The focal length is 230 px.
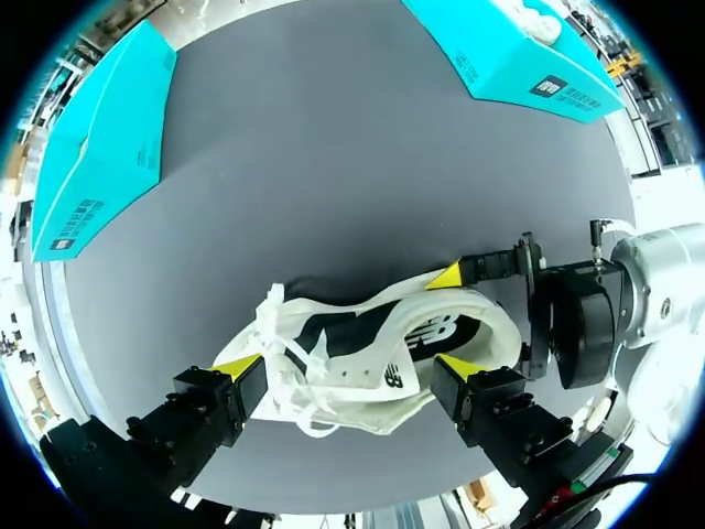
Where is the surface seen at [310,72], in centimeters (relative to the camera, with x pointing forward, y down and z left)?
(21.0, -24.8, 5.1)

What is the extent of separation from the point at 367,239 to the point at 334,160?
0.090 metres

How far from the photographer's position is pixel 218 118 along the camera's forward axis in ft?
0.696

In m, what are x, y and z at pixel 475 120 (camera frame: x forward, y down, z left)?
(0.219, -0.189, -0.158)

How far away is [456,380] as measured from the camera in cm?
7.9

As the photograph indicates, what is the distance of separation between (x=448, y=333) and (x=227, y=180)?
281 millimetres

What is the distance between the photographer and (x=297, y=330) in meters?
0.188

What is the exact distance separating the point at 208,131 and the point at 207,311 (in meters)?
0.223

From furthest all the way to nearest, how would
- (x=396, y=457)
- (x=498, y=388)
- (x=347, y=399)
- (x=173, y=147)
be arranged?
(x=396, y=457) → (x=173, y=147) → (x=347, y=399) → (x=498, y=388)

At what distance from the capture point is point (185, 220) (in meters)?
0.223

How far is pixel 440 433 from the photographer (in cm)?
25.5

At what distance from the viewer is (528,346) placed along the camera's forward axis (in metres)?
0.156

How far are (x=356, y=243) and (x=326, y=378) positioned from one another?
13.2 centimetres

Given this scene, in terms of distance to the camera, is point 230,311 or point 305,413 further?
point 230,311

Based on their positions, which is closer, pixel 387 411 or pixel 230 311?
pixel 387 411

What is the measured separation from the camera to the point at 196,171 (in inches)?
8.59

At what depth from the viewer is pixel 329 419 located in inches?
6.00

